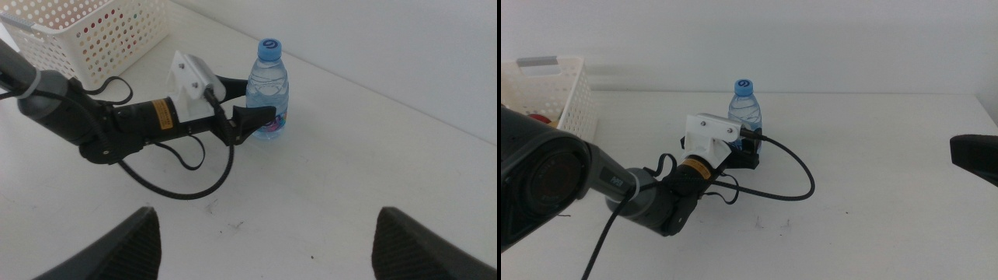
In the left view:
To reach the bottle at <267, 89>, the hand has to go right.
The bottle at <267, 89> lies ahead of the gripper tips, along the gripper axis, by 37.7 cm.
